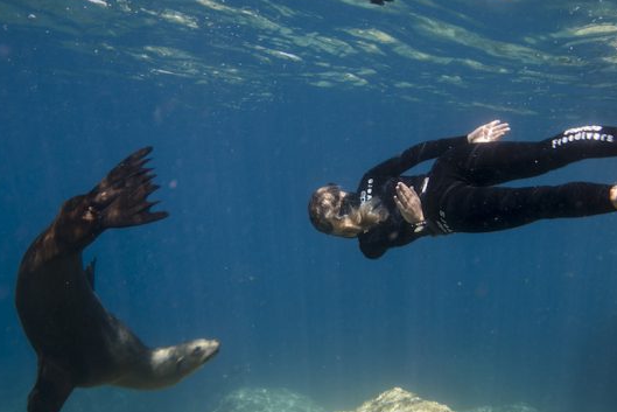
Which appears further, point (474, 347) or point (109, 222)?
point (474, 347)

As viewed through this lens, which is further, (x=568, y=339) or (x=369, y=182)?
(x=568, y=339)

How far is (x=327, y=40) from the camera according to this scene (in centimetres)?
2137

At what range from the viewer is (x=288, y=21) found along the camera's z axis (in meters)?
19.6

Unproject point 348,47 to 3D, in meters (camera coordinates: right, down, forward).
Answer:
(1.89, -7.28, 21.98)

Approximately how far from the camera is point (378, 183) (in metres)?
5.80

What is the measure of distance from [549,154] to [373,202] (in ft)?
5.92

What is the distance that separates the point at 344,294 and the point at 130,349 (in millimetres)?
76231

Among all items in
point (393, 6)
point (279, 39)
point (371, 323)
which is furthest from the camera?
point (371, 323)

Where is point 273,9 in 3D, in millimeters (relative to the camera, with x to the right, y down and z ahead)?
(-1246, -7496, 18446)

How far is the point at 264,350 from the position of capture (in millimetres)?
46827

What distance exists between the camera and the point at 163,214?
3.89m

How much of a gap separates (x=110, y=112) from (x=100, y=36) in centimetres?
2888

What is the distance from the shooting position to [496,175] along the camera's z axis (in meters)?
4.71

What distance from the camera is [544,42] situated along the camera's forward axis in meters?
17.1

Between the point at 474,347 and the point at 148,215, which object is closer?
the point at 148,215

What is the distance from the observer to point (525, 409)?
69.4 ft

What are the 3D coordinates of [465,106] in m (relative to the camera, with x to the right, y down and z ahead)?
(10.12, -6.39, 30.50)

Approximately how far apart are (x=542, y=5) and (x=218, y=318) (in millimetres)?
59134

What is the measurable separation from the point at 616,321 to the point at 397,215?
79.3 feet

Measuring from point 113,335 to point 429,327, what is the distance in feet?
157

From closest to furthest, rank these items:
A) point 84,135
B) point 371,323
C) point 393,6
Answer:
point 393,6, point 371,323, point 84,135

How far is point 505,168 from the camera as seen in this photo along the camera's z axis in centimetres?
451
